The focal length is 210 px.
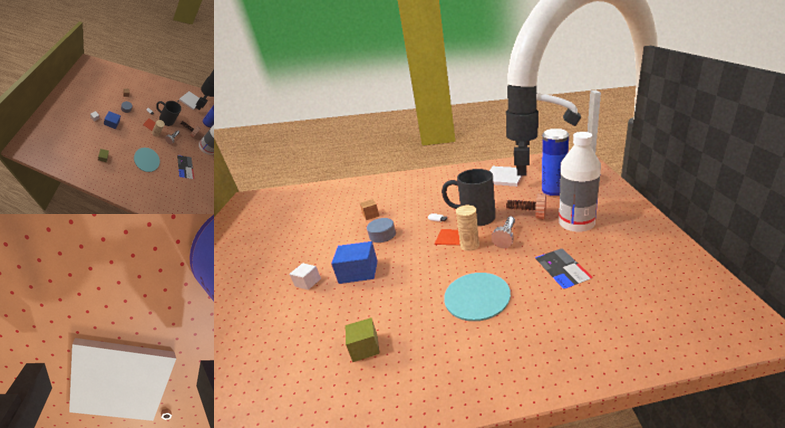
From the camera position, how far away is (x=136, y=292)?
0.142 meters

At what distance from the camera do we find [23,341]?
17.5cm

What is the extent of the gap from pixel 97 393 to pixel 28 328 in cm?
8.1

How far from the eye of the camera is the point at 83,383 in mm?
182

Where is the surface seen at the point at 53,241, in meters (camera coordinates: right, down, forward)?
(-0.032, -0.049, 0.131)

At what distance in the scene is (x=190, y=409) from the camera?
20.1cm

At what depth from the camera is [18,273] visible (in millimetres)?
145

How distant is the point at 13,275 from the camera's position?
146 mm

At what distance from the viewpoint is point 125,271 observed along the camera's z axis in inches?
5.33

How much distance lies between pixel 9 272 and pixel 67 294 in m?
0.039

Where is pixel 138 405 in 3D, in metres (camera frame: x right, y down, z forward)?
(0.029, 0.079, 0.191)

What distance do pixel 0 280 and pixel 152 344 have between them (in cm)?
11.8

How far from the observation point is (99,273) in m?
0.138

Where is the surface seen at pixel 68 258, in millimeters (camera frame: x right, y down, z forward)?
(-24, -40, 136)

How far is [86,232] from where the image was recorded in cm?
12.6
